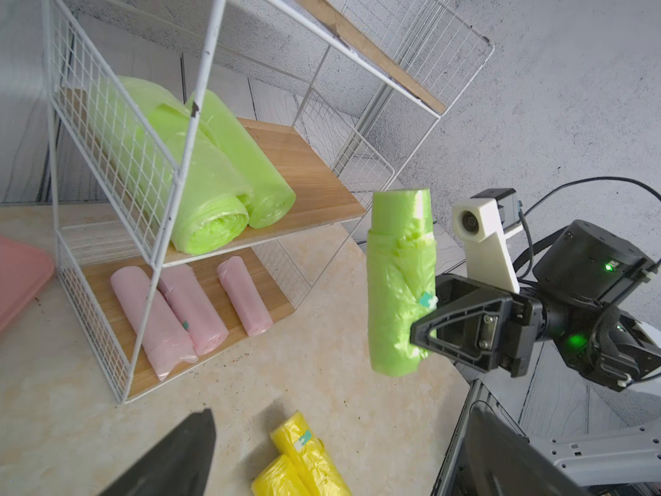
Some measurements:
Leaving out the nearer of the yellow roll at (297,443) and the green roll at (402,243) to the camera, is the yellow roll at (297,443) the one left? -> yes
Which way would a fan aimed from the yellow roll at (297,443) at the green roll at (402,243) push the air, left or right as seen by the camera? -> right
